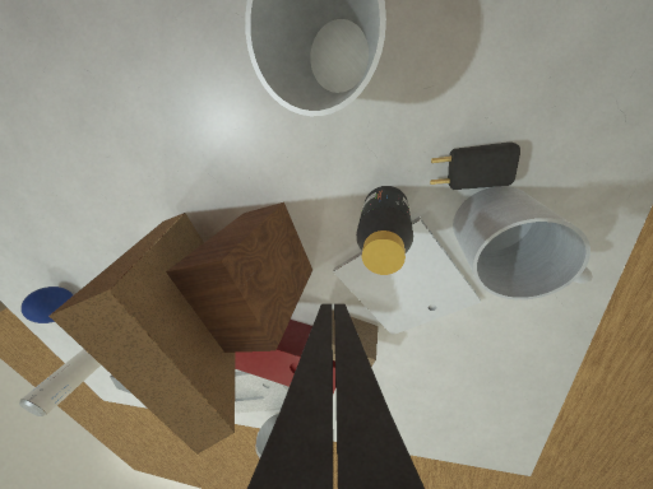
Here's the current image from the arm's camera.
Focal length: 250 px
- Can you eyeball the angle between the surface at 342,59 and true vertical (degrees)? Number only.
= 90
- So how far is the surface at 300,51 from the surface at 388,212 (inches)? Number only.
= 6
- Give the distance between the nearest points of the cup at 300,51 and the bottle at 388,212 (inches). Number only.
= 3
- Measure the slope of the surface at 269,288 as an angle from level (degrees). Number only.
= 90
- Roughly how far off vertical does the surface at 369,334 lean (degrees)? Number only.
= 0
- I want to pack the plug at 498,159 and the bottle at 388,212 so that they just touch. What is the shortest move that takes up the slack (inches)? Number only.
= 1
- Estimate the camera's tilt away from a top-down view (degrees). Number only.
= 32
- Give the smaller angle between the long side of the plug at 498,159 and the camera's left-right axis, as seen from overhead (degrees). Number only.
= 9
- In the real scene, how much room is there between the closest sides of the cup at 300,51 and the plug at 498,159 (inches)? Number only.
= 3
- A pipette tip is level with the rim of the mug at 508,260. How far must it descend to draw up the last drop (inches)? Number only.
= 3
